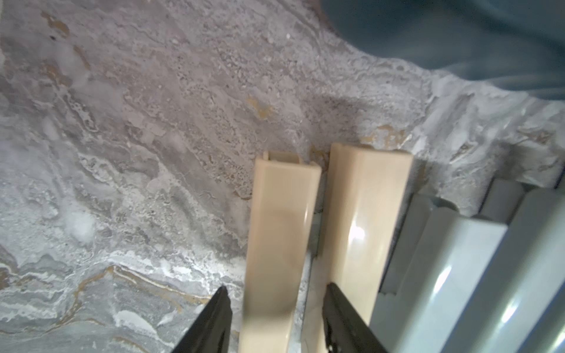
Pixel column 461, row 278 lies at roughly 9.9 cm from the camera.
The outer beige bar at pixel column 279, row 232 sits 8.4 cm from the camera.
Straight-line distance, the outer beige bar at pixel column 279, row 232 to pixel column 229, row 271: 6.2 cm.
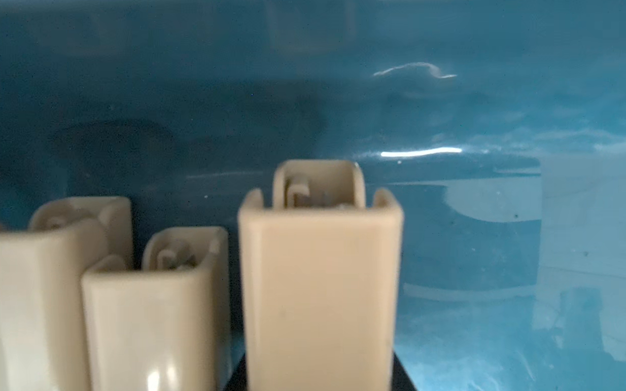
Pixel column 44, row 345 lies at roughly 7.4 cm from the camera.
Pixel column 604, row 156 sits 10.1 cm from the camera.
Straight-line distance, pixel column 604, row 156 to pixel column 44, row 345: 15.1 cm.
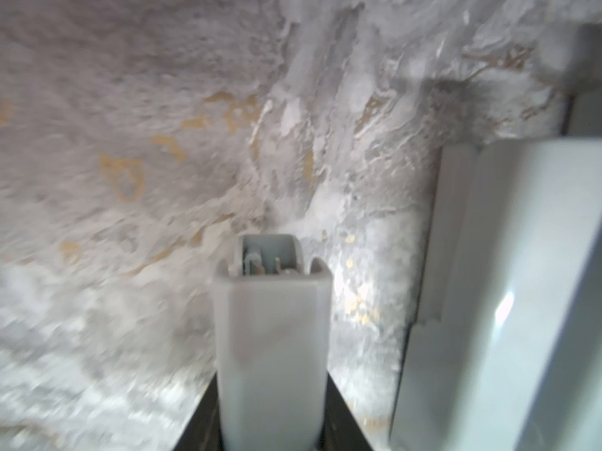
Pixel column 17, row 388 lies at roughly 8.9 cm from the camera.
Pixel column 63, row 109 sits 7.3 cm from the camera.
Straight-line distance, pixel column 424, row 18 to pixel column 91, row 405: 18.7 cm.
